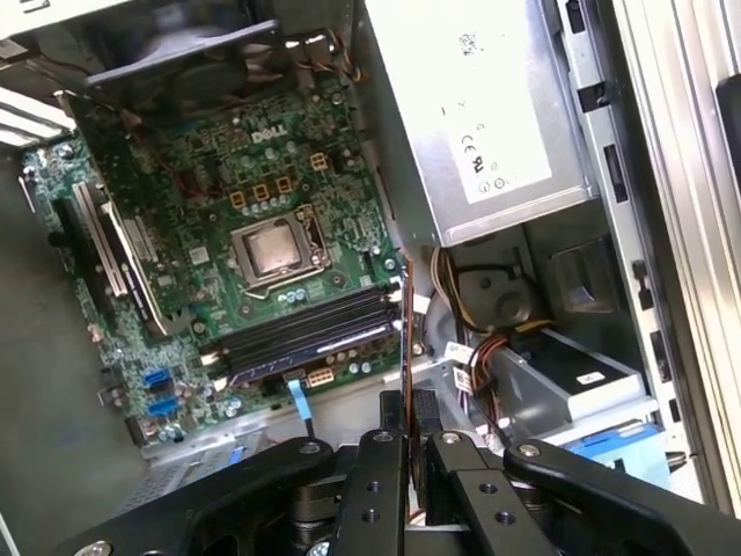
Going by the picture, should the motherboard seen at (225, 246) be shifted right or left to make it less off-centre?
right

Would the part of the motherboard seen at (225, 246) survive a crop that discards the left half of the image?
no

